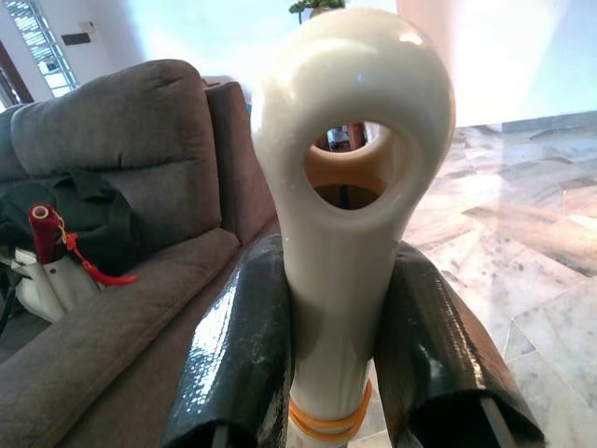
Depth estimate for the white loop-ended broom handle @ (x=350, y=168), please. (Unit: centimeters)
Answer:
Approximately 7 centimeters
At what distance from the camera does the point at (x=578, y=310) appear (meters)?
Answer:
Approximately 1.11 meters
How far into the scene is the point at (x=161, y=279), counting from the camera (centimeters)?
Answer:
Approximately 80 centimeters
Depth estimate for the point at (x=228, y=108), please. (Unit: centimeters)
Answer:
Approximately 95 centimeters
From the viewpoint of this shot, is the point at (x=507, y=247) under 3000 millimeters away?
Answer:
Yes
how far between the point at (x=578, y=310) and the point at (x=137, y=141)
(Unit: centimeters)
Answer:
Approximately 129 centimeters
